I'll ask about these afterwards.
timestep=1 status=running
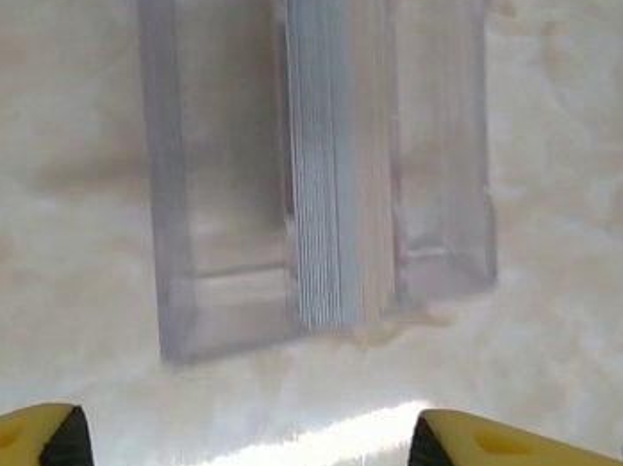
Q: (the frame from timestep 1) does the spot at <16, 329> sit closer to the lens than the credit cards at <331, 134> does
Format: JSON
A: {"answer": false}
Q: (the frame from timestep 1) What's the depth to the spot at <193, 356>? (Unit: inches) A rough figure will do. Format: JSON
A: {"answer_in": 9}
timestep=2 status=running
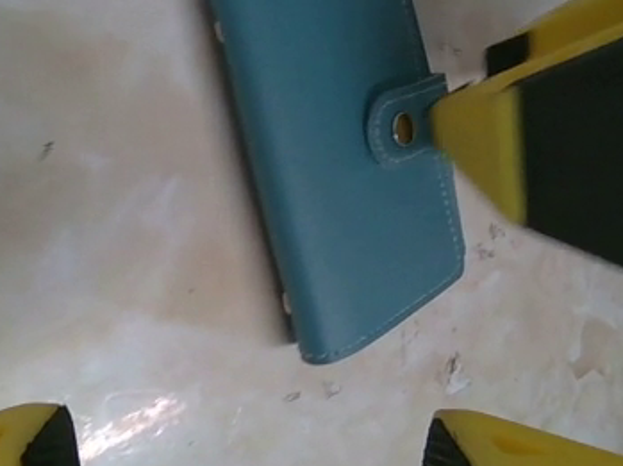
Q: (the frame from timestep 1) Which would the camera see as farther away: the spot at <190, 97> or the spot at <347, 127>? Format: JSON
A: {"answer": "spot at <190, 97>"}
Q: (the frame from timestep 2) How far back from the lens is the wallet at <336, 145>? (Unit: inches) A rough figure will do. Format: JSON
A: {"answer_in": 7}
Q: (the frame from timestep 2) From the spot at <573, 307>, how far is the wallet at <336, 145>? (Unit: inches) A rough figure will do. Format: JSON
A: {"answer_in": 7}
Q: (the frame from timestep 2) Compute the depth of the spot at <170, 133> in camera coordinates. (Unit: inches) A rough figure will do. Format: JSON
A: {"answer_in": 7}
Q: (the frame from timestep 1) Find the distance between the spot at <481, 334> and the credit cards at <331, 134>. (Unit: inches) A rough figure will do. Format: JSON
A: {"answer_in": 5}
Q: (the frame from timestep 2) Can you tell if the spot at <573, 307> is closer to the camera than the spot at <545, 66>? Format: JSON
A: {"answer": false}
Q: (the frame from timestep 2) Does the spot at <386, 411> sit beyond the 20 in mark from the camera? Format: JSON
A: {"answer": false}
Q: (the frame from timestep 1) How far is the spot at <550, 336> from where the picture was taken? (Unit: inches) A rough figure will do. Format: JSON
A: {"answer_in": 11}
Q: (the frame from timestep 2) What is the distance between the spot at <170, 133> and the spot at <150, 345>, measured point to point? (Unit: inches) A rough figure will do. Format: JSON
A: {"answer_in": 2}
